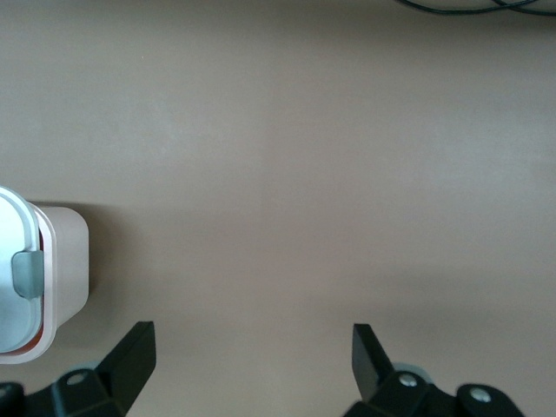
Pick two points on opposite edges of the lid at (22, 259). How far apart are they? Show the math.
Real size ≈ 19.7 cm
Endpoints: (22, 198), (22, 346)
Size in the image = 346 - 198 = 148 px
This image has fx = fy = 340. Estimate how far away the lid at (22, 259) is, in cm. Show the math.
Depth = focal length · real size / size in the image = 340 · 19.7 / 148 = 45.3 cm
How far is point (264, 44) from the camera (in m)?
0.574
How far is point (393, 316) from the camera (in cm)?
60.3
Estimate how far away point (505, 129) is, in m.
0.575
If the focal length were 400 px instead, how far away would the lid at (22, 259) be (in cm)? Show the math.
Depth = focal length · real size / size in the image = 400 · 19.7 / 148 = 53.2 cm
